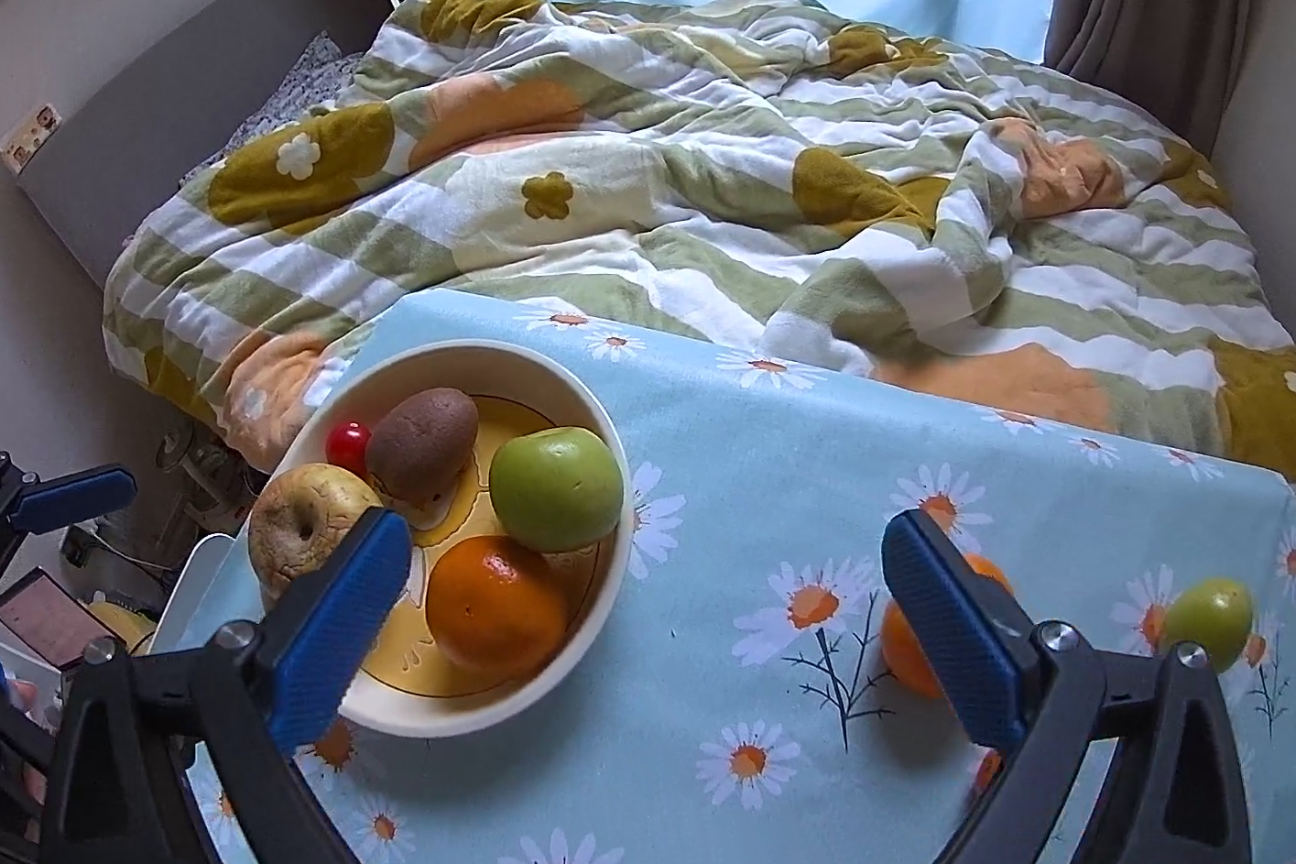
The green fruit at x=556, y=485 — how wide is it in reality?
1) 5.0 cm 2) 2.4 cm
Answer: 1) 5.0 cm
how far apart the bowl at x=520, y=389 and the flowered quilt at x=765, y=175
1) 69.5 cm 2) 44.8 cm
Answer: 2) 44.8 cm
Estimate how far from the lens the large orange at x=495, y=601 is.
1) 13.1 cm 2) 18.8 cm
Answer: 2) 18.8 cm
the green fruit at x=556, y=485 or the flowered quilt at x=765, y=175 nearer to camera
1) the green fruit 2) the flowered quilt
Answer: 1) the green fruit
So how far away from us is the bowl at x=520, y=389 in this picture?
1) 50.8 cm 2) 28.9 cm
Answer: 2) 28.9 cm
